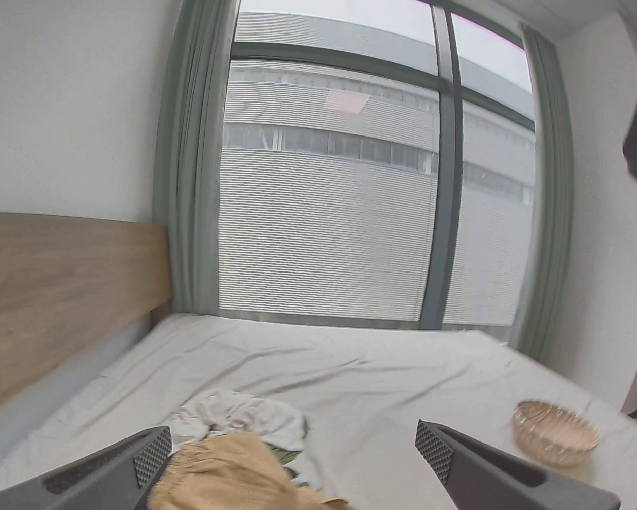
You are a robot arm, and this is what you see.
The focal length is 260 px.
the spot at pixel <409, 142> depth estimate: 164 centimeters
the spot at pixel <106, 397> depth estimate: 49 centimeters
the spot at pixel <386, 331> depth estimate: 147 centimeters
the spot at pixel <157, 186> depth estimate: 122 centimeters
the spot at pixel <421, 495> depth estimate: 38 centimeters
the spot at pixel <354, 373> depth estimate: 89 centimeters
